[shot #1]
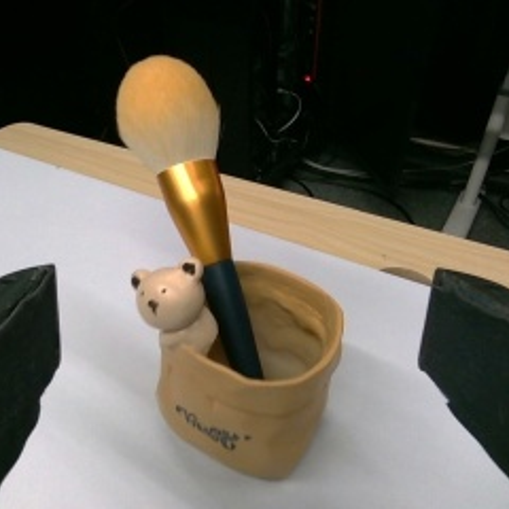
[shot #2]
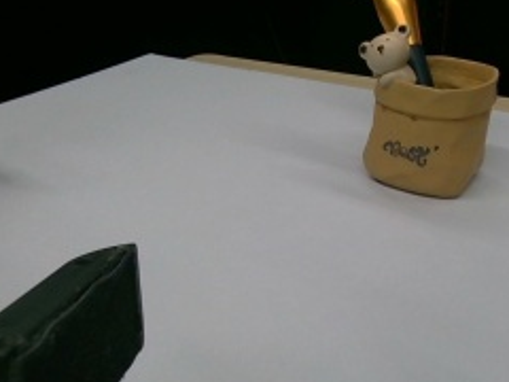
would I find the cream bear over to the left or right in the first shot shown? left
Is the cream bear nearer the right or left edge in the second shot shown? right
